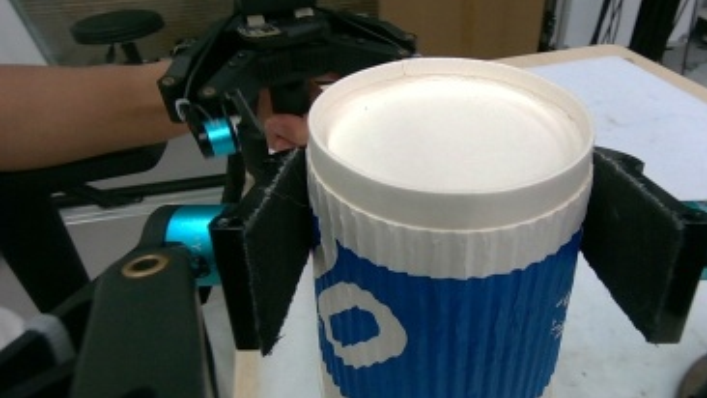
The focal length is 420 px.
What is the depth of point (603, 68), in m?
0.576
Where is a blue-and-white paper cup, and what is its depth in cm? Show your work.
Pixel: (451, 145)
Edges: (317, 244), (578, 244)
Size in pixels = 578 - 317 = 261 px
True size ≈ 5.5 cm
Depth = focal length × true size / size in pixels = 420 × 5.5 / 261 = 8.9 cm
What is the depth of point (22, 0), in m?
1.946
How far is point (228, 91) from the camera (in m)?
0.183
